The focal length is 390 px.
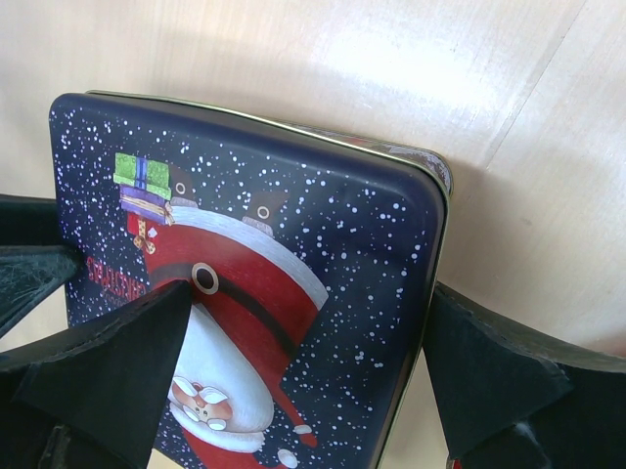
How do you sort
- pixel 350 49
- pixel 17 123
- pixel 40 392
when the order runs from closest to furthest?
1. pixel 40 392
2. pixel 350 49
3. pixel 17 123

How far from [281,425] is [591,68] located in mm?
162

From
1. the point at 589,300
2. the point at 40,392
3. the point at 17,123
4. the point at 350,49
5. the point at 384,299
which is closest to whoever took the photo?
the point at 40,392

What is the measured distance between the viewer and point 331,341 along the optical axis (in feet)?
0.41

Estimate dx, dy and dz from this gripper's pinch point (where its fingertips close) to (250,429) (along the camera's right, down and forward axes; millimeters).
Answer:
(-21, 58, 6)

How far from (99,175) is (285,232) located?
0.09 meters

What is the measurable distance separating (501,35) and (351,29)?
0.06 meters

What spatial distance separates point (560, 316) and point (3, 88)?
44.0cm

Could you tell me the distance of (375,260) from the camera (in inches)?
4.40

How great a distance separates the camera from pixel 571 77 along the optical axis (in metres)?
0.12

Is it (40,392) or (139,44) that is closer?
(40,392)

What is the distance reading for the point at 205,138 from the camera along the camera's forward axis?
0.417 feet

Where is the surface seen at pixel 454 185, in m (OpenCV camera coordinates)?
(0.054, -0.020, 0.150)

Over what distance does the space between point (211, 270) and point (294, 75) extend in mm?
97

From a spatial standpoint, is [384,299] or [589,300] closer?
[384,299]

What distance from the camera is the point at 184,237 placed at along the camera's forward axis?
14.3 centimetres

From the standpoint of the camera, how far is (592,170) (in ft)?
0.41

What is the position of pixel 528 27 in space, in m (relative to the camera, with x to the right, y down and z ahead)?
(0.070, -0.069, 0.125)

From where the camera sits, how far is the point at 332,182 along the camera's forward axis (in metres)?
0.11

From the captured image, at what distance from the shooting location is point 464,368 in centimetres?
10.1

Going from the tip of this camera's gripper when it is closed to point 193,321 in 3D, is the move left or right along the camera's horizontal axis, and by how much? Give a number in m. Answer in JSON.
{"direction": "left", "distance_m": 0.043}

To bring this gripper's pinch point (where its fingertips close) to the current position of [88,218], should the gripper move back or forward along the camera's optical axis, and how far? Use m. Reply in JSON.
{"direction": "forward", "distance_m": 0.019}

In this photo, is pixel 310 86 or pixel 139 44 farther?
pixel 139 44

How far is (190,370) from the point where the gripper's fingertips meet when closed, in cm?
6.2

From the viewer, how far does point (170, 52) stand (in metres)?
0.21

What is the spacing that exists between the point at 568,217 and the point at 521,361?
8.2 centimetres

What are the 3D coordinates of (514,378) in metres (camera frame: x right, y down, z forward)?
(0.039, 0.028, 0.075)
